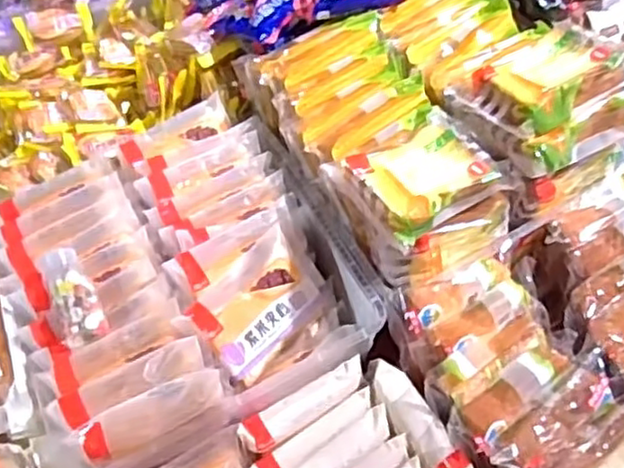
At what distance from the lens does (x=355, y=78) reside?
26.90 inches

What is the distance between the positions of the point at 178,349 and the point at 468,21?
1.412ft

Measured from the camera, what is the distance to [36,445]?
1.961 feet

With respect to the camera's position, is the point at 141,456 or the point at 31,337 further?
the point at 31,337

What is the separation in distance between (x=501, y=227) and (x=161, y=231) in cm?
31.7

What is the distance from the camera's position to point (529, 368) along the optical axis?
0.58 m

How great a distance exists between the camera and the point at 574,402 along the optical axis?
562 millimetres

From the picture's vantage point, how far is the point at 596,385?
563 mm

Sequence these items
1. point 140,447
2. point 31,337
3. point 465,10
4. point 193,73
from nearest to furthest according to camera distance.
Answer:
point 140,447 → point 31,337 → point 465,10 → point 193,73

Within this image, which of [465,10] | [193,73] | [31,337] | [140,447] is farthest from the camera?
[193,73]

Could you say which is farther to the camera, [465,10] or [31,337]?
[465,10]

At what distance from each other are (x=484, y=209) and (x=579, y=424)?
0.645 ft

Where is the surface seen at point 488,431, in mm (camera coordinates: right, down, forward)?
(145, 162, 564)

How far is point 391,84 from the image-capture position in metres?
0.67

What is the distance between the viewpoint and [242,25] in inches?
29.09

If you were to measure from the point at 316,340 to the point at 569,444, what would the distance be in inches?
9.61

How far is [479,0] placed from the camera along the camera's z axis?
71.5 cm

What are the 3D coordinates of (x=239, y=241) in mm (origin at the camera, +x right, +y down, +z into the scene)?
(-66, 7, 647)

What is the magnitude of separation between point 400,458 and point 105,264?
1.044 ft

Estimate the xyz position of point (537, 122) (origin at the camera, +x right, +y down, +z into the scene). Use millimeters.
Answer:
(190, -94, 578)

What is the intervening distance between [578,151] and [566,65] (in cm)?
8.1

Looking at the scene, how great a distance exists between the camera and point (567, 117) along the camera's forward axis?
58.4 centimetres

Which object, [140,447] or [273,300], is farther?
[273,300]
